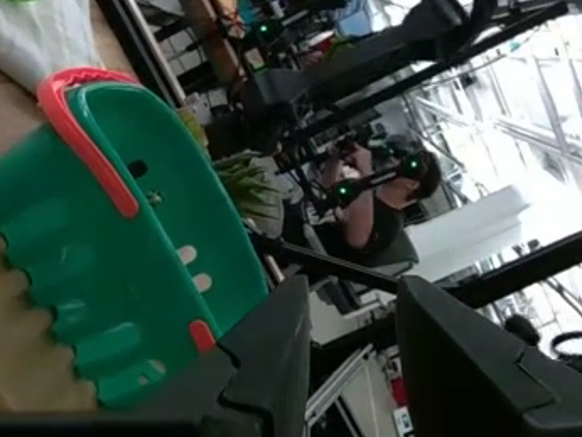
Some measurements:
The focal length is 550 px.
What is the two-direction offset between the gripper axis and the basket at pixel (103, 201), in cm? 11.9 centimeters to the left / 3.8 centimeters down
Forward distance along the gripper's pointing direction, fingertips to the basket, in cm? 17.2 centimeters
